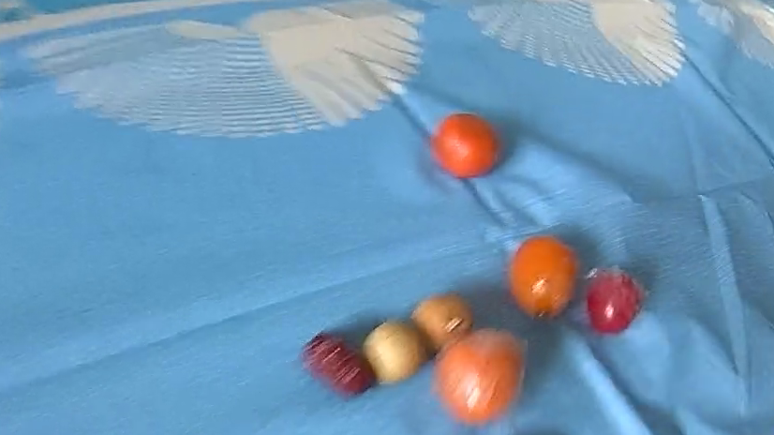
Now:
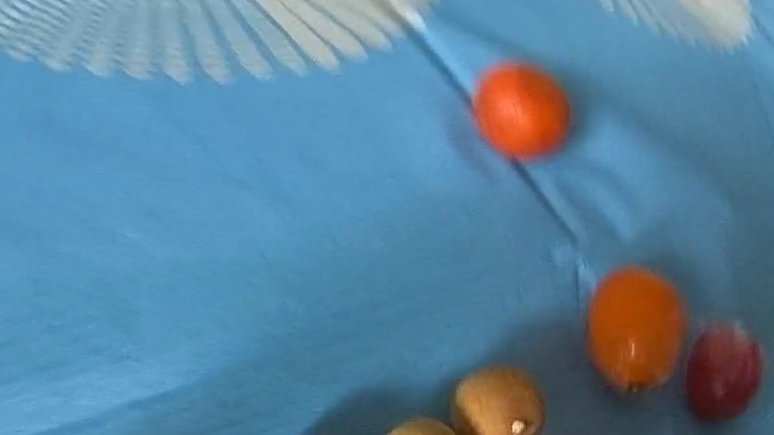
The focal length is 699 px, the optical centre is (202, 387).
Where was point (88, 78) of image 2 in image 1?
[172, 136]
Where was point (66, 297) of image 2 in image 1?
[178, 265]
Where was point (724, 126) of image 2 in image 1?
[639, 143]
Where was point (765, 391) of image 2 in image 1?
[655, 317]
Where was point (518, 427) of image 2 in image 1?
[454, 323]
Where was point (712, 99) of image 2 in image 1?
[631, 125]
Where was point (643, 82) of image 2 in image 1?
[570, 117]
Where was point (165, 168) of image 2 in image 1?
[234, 191]
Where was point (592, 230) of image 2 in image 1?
[517, 219]
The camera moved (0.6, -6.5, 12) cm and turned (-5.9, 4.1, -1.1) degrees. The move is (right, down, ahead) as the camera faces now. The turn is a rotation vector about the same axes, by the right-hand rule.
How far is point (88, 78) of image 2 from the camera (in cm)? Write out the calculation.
Same point in image 1: (172, 136)
Lens distortion: too large to triangulate
Estimated depth ≈ 23.1 cm
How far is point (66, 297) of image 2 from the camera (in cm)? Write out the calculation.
Same point in image 1: (178, 265)
Lens distortion: small
Without the rotation = (178, 265) rotated by (5.9, -4.1, 1.1) degrees = (130, 187)
Parallax in y = 187 - 297 = -110 px
Pixels from centre = 187 - 387 = -200 px
Depth = (focal length · move down - pixels from centre · move ahead) / parallax = (699 · (-6.5) - (-200) · 12) / (-110) = (-4543.5 - (-2400)) / (-110) = -2143.5 / (-110) = 19.5 cm
